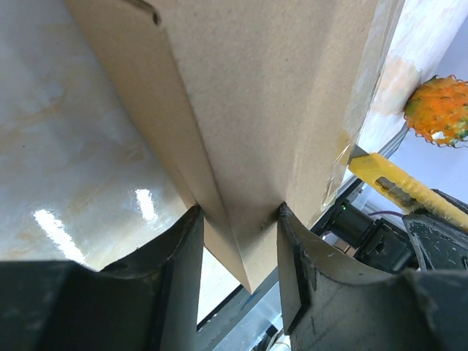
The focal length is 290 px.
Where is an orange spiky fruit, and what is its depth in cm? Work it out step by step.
Location: (436, 110)
Edges: (436, 76), (436, 142)
Size in the image = 142 - 76 = 66 px
Physical size ≈ 10.7 cm
Distance from the camera = focal length · physical size / size in the image = 290 · 10.7 / 66 = 47.0 cm
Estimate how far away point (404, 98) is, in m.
0.442
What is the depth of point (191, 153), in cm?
7.7
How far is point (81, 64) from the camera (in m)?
0.083
